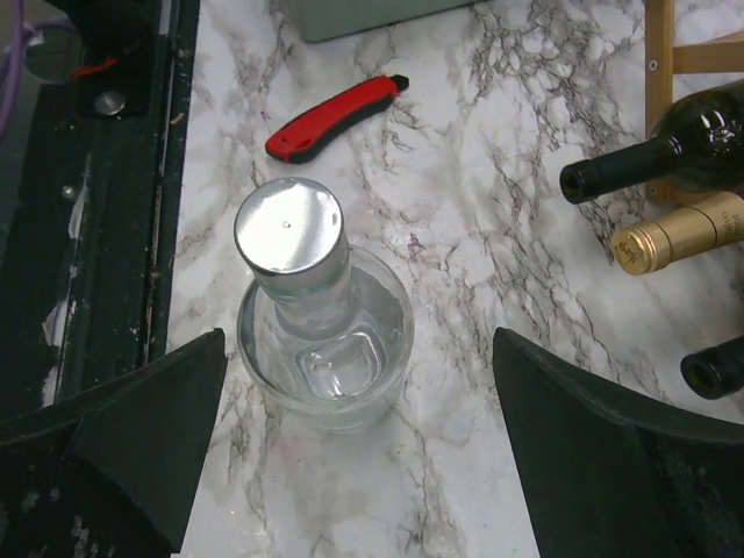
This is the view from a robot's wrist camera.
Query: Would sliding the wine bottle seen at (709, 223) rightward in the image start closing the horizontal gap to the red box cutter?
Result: no
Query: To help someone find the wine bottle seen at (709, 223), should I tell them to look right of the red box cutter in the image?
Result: yes
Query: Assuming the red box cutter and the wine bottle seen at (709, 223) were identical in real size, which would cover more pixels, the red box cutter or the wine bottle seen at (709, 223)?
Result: the wine bottle
